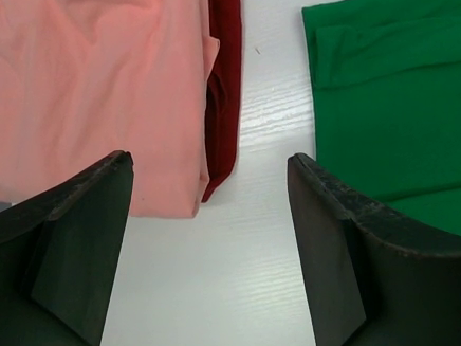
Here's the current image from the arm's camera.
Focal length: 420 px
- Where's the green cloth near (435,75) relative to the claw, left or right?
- Right
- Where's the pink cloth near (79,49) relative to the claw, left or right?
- Left
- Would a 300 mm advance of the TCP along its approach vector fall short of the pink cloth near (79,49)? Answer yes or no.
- No
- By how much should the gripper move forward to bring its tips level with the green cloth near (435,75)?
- Around 14.0 cm
